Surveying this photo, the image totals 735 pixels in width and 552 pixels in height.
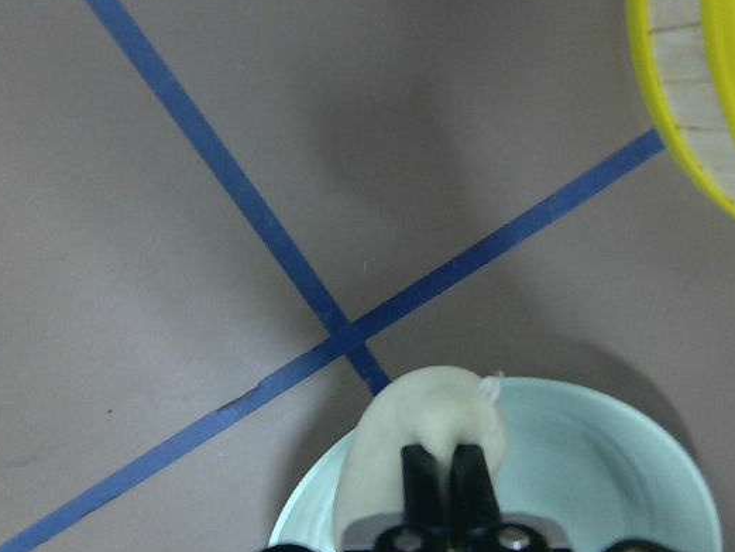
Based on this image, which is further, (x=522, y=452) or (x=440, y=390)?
(x=522, y=452)

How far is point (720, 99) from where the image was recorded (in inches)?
7.74

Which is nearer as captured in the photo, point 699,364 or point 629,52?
point 629,52

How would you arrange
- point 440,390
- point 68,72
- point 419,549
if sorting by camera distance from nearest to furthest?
point 419,549
point 440,390
point 68,72

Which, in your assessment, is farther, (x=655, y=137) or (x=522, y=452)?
(x=522, y=452)

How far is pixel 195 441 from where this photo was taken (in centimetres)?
28.4

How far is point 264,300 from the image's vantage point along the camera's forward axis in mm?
267

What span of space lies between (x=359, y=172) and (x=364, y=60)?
0.042m

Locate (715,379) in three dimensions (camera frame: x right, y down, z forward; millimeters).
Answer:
(152, 45, 282)

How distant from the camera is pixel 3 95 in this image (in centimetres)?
24.1

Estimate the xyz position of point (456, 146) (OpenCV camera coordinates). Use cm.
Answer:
(3.4, -5.0, 25.0)

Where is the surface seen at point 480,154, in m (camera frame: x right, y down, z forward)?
(0.044, -0.047, 0.251)

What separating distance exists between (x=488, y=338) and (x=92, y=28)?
0.193 m

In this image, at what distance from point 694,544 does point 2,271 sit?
0.311 metres

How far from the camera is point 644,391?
0.282m

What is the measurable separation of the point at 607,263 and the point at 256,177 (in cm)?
14.6

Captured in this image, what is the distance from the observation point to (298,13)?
23.5cm

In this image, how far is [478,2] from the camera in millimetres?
235

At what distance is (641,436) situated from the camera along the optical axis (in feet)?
0.880

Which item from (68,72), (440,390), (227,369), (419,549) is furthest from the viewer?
(227,369)

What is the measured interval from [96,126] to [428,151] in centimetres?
12.5

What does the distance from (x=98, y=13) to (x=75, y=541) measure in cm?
22.2

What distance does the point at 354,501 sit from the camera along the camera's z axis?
0.190 meters
